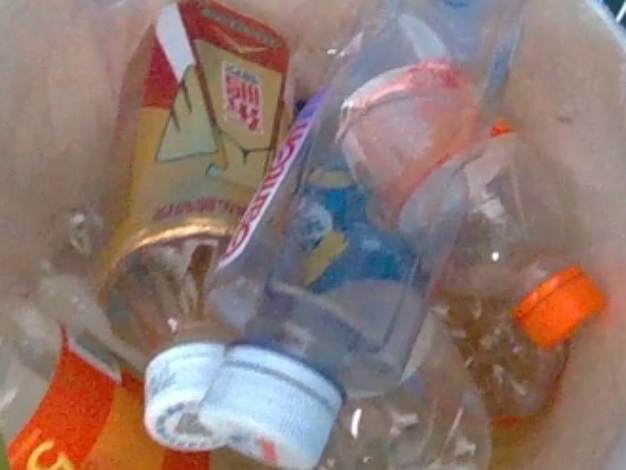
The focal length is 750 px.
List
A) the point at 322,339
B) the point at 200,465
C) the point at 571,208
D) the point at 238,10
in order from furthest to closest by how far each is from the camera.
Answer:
the point at 238,10 > the point at 571,208 > the point at 200,465 > the point at 322,339

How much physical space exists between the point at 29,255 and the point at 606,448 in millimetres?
237

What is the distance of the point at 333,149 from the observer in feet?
0.684

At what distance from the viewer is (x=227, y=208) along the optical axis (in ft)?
0.760

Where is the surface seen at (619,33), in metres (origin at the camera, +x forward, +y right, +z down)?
(0.229, 0.099, -0.065)

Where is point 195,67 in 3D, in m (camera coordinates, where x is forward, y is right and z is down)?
(0.277, -0.044, -0.063)

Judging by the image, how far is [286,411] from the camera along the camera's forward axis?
0.589 ft

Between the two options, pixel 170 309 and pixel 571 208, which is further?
pixel 571 208

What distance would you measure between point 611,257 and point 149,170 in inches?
6.32

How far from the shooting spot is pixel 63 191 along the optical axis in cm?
35.1

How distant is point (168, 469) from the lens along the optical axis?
0.834ft

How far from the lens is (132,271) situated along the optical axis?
0.231 meters

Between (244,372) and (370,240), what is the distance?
4.6cm

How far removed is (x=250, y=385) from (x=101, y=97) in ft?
0.665

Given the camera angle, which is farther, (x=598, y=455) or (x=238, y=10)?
(x=238, y=10)

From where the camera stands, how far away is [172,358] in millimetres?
215

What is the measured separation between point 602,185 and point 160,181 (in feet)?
0.499

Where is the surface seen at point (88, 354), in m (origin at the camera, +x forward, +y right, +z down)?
(0.242, -0.070, 0.037)

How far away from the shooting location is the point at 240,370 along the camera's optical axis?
0.183m

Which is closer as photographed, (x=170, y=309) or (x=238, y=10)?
(x=170, y=309)

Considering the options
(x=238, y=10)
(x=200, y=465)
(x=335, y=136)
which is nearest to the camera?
(x=335, y=136)

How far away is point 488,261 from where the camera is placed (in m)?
0.270

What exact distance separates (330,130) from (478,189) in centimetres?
7.8
